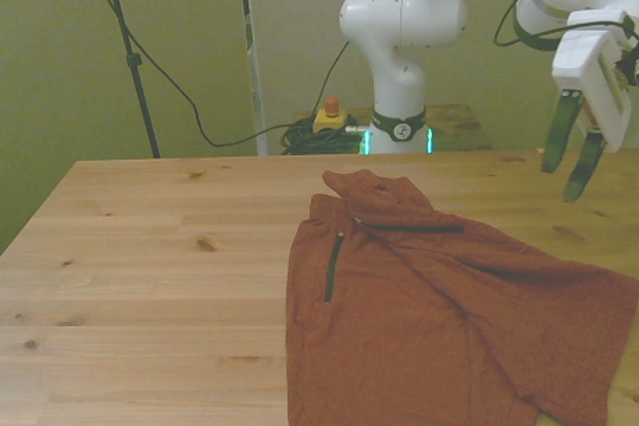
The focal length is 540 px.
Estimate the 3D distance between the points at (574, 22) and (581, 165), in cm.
18.1
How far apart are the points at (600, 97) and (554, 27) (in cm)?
15.0
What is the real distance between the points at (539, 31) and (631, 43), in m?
0.155
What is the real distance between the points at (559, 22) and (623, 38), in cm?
12.4
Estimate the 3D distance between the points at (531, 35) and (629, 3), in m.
0.146
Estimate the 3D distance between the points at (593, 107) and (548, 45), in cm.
18.3
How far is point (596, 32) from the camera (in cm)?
61.8
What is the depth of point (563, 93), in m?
0.644
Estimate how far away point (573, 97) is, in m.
0.634
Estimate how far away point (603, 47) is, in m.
0.627
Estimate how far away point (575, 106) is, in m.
0.631
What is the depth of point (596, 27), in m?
0.631
